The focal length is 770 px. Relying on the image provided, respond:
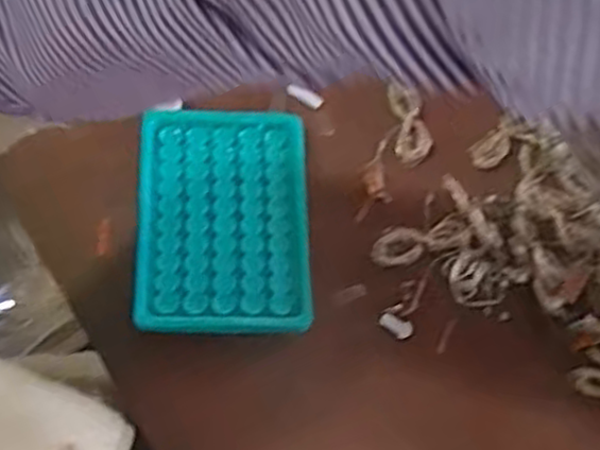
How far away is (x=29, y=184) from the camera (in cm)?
47.1

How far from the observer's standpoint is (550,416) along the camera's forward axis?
0.431 meters

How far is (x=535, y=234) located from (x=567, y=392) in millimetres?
90

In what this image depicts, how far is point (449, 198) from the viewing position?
1.546 feet

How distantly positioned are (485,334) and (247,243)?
0.142 m

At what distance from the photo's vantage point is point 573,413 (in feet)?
1.421

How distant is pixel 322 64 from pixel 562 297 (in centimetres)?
33.3

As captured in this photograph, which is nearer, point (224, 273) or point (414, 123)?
point (224, 273)

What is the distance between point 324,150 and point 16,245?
0.627m

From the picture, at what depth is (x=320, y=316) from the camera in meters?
0.442

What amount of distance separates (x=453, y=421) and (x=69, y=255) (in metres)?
0.235

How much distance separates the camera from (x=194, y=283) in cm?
42.7

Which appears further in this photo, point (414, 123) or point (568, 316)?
point (414, 123)

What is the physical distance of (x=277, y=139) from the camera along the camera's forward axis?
0.468 m

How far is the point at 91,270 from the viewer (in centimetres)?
43.8

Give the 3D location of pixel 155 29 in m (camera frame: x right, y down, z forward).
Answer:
(-0.029, -0.039, 0.151)

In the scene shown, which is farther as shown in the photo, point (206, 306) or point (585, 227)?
point (585, 227)

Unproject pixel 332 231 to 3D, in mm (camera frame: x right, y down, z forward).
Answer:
(18, 4, 461)

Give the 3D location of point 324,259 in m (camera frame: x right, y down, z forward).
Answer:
(0.013, 0.020, 0.454)

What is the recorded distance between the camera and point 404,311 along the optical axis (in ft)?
1.450

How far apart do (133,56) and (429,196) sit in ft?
1.090
